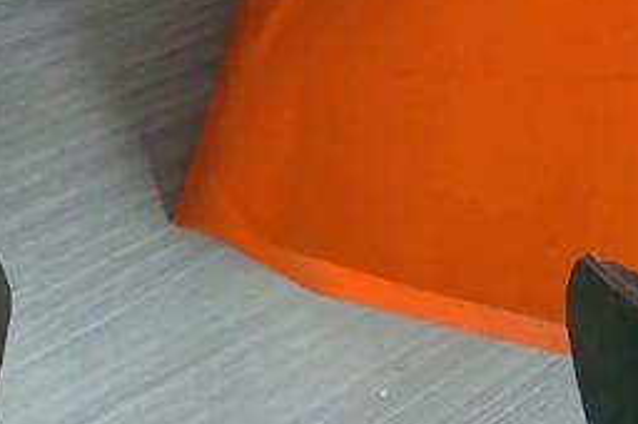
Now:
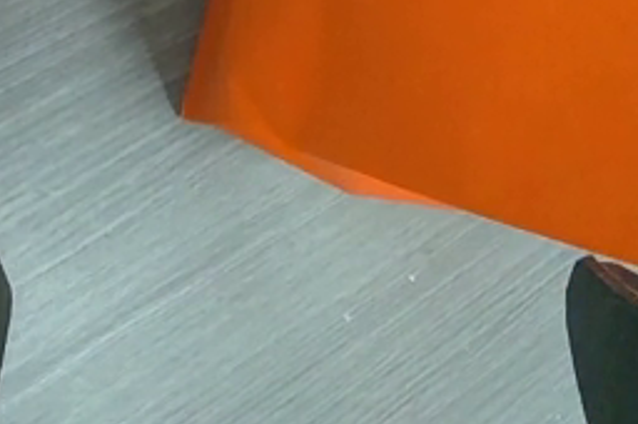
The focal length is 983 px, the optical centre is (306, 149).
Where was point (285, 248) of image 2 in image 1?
[263, 354]
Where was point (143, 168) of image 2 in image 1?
[136, 269]
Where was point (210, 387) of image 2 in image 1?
out of view
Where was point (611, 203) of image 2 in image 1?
[516, 267]
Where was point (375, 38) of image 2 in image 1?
[338, 144]
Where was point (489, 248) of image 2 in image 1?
[459, 370]
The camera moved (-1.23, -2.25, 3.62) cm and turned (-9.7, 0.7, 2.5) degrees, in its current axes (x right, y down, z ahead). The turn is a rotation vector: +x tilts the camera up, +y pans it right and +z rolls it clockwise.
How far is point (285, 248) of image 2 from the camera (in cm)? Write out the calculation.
Same point in image 1: (263, 354)
Lens distortion: small
Corrected for the turn = (263, 354) rotated by (9.7, -0.7, -2.5) degrees = (257, 187)
Disparity in y = 187 - 248 = -61 px
Pixels from centre = 187 - 149 = 38 px
Depth = (focal length * move down - pixels from centre * move ahead) / disparity = (983 * (-2.25) - 38 * 3.62) / (-61) = (-2211.75 - 137.56) / (-61) = -2349.31 / (-61) = 38.5 cm
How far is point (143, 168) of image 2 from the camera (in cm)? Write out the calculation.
Same point in image 1: (136, 269)
Lens distortion: small
Corrected for the turn = (136, 269) rotated by (9.7, -0.7, -2.5) degrees = (127, 110)
Disparity in y = 110 - 168 = -58 px
Pixels from centre = 110 - 149 = -39 px
Depth = (focal length * move down - pixels from centre * move ahead) / disparity = (983 * (-2.25) - (-39) * 3.62) / (-58) = (-2211.75 - (-141.18)) / (-58) = -2070.57 / (-58) = 35.7 cm
